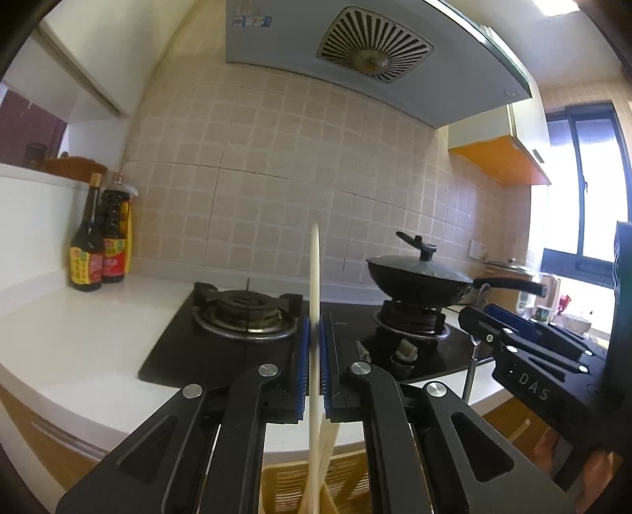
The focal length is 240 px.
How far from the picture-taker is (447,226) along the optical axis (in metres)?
0.945

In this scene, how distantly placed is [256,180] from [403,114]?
652mm

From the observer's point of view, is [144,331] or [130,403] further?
[144,331]

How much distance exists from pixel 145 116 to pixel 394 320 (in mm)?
987

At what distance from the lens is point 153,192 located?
0.607m

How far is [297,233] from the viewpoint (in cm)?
76.3

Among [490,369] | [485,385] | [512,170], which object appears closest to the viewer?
[485,385]

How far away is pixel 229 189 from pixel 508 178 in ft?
4.347

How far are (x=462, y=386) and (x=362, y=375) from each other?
37.4 cm

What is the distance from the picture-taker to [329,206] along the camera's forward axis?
0.781m

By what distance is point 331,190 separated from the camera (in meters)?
0.774

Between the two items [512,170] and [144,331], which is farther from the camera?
[512,170]

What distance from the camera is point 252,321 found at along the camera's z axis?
16.79 inches

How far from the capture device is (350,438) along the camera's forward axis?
0.201 metres

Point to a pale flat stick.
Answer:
[315, 276]

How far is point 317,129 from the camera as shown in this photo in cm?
72.9

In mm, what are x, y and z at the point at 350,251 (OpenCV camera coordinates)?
(120, -38, 825)

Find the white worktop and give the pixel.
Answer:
[79, 337]

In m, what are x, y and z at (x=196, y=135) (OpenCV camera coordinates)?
(-0.373, -0.398, 0.619)
